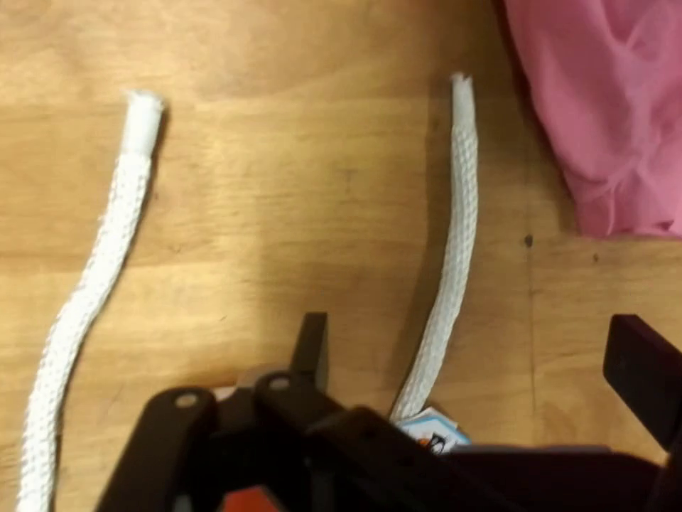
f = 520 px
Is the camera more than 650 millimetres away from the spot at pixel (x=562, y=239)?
No
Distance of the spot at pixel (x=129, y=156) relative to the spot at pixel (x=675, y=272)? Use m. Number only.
0.299
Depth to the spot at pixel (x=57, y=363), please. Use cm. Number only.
24.6
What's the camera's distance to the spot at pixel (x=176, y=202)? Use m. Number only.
0.254
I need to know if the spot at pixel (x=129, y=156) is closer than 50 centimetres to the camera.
Yes
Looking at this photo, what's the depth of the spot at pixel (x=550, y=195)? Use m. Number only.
0.279
